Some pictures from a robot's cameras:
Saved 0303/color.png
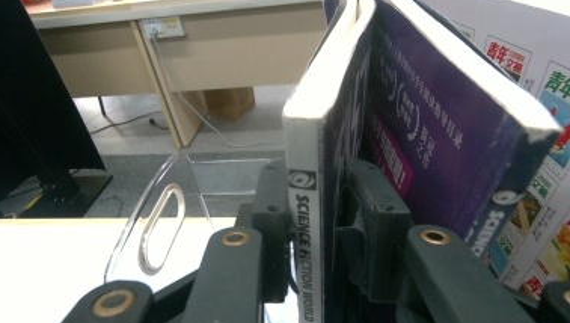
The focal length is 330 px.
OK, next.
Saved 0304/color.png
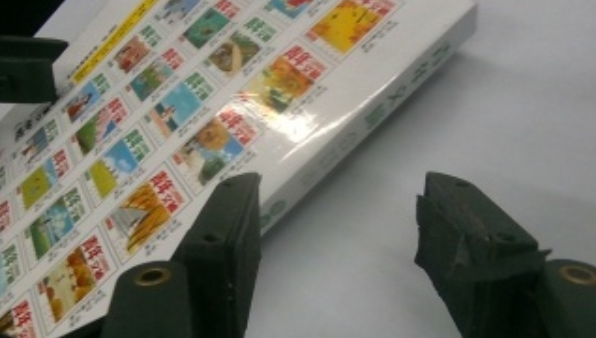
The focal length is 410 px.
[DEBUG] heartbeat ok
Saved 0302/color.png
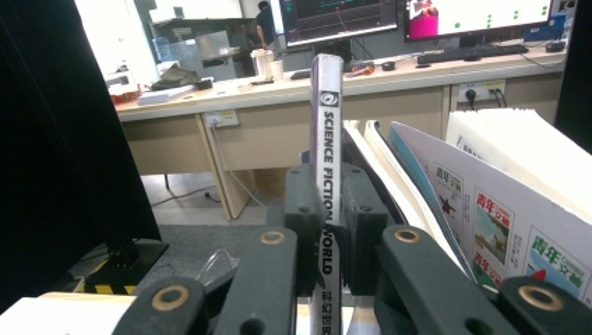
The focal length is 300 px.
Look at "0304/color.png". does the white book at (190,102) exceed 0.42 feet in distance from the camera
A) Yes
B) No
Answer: A
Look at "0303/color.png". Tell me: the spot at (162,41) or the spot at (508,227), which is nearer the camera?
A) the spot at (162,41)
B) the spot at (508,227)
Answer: B
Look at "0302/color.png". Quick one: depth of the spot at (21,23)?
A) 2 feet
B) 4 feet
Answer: B
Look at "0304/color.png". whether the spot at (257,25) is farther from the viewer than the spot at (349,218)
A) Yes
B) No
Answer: A
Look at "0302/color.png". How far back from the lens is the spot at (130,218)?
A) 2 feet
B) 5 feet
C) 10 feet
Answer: B
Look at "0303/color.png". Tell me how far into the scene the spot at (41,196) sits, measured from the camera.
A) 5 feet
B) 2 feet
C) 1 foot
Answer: A
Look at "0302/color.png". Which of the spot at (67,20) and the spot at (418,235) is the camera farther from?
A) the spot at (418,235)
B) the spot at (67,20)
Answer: B
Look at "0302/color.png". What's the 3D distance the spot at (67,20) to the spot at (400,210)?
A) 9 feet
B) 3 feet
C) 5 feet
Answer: C
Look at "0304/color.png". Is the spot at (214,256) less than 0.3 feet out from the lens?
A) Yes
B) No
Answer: A
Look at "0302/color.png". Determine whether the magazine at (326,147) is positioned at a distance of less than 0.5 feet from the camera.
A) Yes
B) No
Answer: A
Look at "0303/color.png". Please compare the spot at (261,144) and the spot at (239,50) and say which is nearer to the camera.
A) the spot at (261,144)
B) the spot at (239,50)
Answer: B
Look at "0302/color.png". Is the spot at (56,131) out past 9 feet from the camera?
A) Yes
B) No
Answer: B
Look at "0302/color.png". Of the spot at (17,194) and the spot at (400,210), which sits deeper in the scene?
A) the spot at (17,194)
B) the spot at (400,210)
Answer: A
